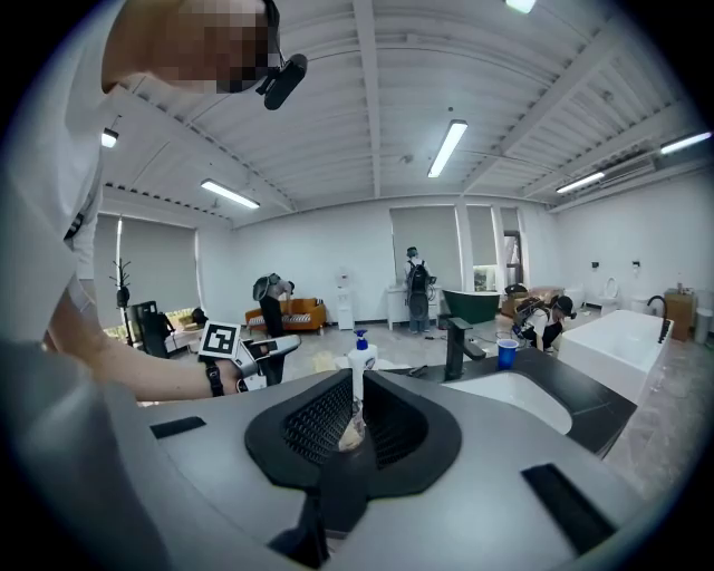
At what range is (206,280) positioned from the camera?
305.3 centimetres

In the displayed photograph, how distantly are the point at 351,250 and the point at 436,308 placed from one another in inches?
81.48

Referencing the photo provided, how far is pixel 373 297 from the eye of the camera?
3.578 metres

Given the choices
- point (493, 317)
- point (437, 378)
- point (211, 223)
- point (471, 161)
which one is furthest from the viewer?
point (211, 223)

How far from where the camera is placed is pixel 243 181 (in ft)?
6.588

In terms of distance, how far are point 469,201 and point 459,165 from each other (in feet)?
3.888

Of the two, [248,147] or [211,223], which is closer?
[248,147]

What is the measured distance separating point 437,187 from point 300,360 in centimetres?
407.5

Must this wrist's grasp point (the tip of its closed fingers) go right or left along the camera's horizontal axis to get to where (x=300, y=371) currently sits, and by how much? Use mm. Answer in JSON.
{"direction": "left", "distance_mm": 708}

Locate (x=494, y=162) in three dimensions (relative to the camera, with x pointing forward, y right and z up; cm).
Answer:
(184.6, 212.9, 195.8)

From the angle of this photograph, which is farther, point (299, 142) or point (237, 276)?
point (237, 276)

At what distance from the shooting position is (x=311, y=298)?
3.695 m

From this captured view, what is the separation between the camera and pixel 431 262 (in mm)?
3475

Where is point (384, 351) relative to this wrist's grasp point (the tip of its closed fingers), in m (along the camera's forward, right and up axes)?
(2.158, 0.367, -0.852)

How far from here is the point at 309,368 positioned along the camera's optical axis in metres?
1.972

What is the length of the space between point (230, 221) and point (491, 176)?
240.98 inches

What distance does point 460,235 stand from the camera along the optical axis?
3346 mm

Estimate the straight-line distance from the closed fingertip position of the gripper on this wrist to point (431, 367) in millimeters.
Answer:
546

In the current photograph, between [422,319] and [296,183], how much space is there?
3.287 meters

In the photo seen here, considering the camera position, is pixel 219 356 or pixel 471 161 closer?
pixel 219 356

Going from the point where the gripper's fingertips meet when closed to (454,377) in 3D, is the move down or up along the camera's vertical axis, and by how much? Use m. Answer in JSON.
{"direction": "down", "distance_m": 0.233}

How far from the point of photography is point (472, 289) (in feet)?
10.877

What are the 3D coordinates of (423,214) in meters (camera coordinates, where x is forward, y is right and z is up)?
(3.411, 1.421, 1.596)

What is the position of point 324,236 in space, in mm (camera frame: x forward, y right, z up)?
(3568, -754, 1100)

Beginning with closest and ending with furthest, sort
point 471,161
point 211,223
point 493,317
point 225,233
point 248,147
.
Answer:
1. point 248,147
2. point 471,161
3. point 493,317
4. point 211,223
5. point 225,233

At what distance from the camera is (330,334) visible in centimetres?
320.7

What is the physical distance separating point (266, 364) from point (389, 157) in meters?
2.981
